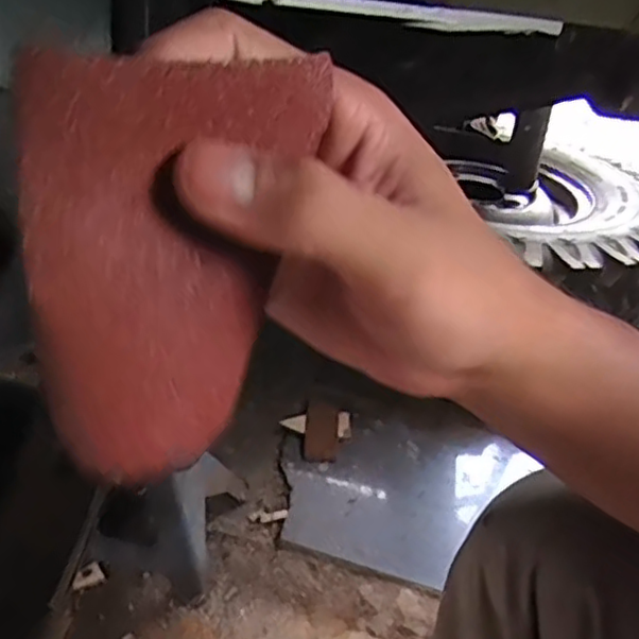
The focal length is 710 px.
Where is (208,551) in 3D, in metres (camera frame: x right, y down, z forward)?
(-0.135, 0.281, 0.851)

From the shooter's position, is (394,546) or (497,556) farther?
(394,546)

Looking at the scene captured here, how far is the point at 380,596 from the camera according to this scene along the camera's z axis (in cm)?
81.9

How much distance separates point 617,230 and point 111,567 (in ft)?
3.102

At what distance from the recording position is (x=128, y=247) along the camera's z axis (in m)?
0.145

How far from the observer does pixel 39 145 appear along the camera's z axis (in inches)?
4.89

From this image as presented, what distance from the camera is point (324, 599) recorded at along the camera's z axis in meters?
0.810

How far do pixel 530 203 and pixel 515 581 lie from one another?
1173 millimetres

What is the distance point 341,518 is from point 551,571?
1.971 feet

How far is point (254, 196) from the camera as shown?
14.4cm

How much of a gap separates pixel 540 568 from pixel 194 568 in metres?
0.575

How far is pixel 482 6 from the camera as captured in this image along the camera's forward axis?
23.51 inches

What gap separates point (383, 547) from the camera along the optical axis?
87.2 centimetres

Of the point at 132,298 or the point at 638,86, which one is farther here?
the point at 638,86

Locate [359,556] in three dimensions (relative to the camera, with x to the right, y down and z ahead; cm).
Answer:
(4.9, 29.4, 87.3)

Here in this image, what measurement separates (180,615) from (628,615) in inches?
23.44

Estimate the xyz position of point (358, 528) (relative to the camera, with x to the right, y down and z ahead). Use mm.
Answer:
(49, 262, 885)

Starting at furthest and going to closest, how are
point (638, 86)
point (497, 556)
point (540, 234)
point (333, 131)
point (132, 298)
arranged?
point (540, 234) → point (638, 86) → point (497, 556) → point (333, 131) → point (132, 298)

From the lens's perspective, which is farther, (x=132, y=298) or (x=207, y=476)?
(x=207, y=476)

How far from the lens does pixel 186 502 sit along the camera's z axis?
2.600ft

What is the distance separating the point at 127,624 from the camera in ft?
2.512

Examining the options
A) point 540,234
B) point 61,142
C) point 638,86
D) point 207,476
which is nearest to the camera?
point 61,142

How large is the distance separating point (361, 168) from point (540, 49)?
62.8cm
